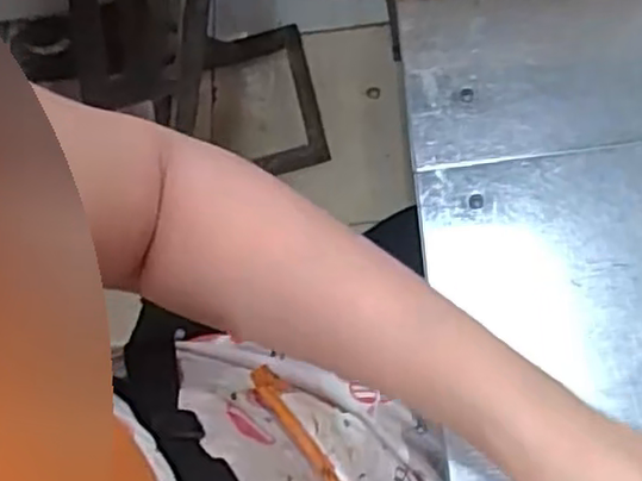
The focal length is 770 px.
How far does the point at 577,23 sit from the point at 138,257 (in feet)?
1.205

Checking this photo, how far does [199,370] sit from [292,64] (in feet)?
3.496

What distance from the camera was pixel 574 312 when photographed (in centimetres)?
47.7

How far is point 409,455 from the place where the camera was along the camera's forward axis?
499 millimetres

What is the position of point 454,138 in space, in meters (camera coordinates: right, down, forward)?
(0.095, -0.072, 0.532)

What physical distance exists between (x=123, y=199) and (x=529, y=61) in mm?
319

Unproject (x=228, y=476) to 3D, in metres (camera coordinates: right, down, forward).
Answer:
(-0.039, 0.105, 0.368)

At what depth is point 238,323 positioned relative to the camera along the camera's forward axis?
344mm

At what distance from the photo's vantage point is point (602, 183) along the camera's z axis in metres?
0.501

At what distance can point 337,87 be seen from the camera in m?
1.393

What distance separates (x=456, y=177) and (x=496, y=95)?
0.227ft

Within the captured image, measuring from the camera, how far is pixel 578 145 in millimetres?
513

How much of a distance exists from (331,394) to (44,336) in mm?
262

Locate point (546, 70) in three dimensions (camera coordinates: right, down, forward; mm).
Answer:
(164, -124, 535)

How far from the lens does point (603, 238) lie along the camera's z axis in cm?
48.8

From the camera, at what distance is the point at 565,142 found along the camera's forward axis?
51.5 centimetres

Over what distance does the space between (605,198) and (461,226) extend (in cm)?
10.1

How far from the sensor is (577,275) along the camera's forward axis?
48.3 cm
